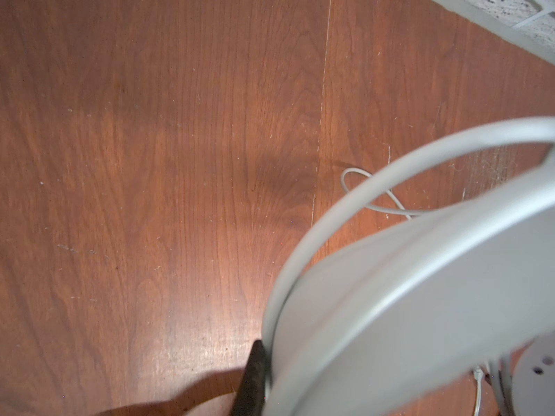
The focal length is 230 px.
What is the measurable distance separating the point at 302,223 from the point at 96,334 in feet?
0.64

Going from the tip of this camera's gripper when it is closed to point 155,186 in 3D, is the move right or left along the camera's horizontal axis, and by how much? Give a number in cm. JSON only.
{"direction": "left", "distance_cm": 9.4}

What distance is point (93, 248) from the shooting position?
0.565 ft

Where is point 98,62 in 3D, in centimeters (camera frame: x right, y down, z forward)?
(-12.6, -9.5, 16.4)

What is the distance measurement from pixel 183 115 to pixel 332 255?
0.542 ft

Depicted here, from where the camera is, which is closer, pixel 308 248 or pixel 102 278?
pixel 308 248

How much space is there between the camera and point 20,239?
15.6 cm

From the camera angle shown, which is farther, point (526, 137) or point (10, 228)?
point (10, 228)

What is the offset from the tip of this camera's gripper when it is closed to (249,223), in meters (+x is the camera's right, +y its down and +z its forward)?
(-0.023, -0.039, 0.126)

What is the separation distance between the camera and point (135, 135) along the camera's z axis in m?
0.18

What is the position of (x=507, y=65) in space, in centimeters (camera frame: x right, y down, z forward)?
(32.5, -18.9, 34.7)

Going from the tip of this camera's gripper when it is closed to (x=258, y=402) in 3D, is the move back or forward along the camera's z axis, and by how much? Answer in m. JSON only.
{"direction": "back", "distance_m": 0.027}

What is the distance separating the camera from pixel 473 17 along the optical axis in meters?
0.32

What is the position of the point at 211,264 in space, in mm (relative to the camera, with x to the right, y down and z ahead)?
(-60, 48, 208)

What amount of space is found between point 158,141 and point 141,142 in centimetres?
1.2

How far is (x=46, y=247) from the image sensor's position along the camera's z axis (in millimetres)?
161

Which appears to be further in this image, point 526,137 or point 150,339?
point 150,339

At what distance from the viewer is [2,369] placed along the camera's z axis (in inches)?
6.19

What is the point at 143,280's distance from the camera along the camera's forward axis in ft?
0.62

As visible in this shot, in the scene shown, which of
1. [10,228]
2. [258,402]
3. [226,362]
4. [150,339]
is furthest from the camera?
[226,362]

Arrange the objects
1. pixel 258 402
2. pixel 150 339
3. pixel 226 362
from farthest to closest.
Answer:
pixel 226 362, pixel 150 339, pixel 258 402

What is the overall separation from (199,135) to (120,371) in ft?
0.63

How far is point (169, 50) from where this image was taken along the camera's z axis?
0.594 ft

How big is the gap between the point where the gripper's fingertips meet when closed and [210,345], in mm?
152

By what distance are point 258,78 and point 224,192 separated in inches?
3.88

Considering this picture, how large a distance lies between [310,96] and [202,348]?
245mm

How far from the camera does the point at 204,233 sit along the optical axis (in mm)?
203
